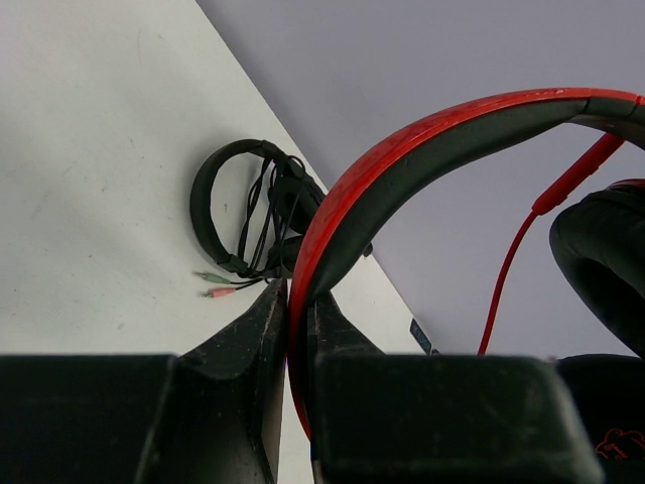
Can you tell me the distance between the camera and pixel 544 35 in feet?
1.237

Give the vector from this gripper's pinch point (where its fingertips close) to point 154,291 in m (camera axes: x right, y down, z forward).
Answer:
(-0.154, 0.029, 0.244)

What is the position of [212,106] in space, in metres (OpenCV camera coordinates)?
(-0.124, -0.168, 0.475)

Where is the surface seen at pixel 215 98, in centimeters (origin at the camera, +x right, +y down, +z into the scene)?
(-12.1, -17.9, 47.9)

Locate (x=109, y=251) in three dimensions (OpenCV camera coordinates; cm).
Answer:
(-19.0, 0.5, 36.4)

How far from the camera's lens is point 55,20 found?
351 millimetres

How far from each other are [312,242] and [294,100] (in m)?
0.473

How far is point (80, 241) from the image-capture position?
1.134 ft

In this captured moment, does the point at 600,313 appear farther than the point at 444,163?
Yes

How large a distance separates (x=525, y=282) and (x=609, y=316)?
54.9 cm

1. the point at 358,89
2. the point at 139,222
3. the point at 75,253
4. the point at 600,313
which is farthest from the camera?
the point at 358,89

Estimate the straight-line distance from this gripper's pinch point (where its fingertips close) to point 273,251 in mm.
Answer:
337

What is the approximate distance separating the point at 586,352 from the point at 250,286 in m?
0.634

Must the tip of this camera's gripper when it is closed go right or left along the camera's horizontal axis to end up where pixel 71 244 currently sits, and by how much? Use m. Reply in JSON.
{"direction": "left", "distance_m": 0.206}

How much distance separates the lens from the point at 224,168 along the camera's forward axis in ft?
1.565

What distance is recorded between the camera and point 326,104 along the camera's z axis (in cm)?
53.0

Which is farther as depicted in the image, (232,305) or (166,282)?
(232,305)

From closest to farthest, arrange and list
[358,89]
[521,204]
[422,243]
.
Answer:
[358,89] < [521,204] < [422,243]

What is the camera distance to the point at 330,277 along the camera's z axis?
0.380 feet

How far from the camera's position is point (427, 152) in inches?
4.27

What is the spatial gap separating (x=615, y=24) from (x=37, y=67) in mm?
509

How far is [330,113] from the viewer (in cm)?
53.8

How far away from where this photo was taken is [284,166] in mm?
493

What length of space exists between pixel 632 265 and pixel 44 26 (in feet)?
1.469

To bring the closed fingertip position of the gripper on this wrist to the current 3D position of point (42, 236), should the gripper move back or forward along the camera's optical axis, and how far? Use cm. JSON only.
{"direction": "forward", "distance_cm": 17.4}

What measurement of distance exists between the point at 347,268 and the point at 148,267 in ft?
1.067

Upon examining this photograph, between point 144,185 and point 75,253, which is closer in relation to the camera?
point 75,253
